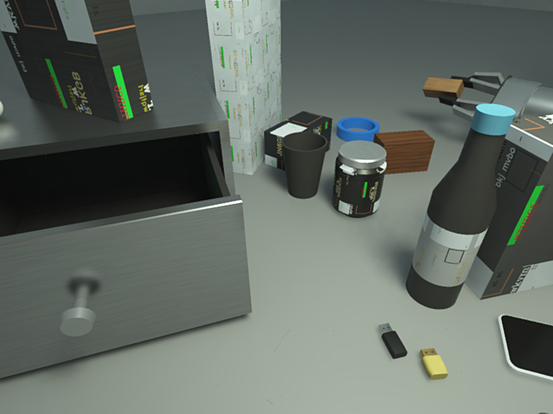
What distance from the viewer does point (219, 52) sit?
1.816 feet

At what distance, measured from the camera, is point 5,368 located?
1.096 ft

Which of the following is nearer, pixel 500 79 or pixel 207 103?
pixel 207 103

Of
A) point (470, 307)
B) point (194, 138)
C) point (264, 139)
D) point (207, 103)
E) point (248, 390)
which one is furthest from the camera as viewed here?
point (264, 139)

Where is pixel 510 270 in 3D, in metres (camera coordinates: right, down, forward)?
(0.266, 0.072, 0.399)

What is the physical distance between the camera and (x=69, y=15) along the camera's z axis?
0.367 metres

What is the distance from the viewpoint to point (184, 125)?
410mm

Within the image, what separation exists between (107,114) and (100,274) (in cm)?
21.3

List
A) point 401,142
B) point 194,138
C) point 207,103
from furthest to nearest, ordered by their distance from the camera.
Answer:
point 401,142 → point 194,138 → point 207,103

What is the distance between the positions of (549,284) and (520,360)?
14.3 centimetres

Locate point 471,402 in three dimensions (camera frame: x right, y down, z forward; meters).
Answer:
(0.182, 0.183, 0.327)

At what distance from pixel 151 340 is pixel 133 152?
0.963 ft

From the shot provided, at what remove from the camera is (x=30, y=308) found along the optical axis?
0.996ft

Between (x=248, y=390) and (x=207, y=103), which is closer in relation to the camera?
(x=248, y=390)

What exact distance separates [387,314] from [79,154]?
0.482m

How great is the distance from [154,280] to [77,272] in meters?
0.064

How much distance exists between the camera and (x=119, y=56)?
39.5 cm

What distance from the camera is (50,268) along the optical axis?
0.287 metres

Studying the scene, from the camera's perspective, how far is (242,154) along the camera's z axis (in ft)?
2.133

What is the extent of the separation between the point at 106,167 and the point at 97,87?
0.169 meters

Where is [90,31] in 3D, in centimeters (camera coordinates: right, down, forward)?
(-19.3, -18.2, 36.3)

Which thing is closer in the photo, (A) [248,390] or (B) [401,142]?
(A) [248,390]

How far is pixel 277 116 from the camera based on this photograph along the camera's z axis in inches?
30.63
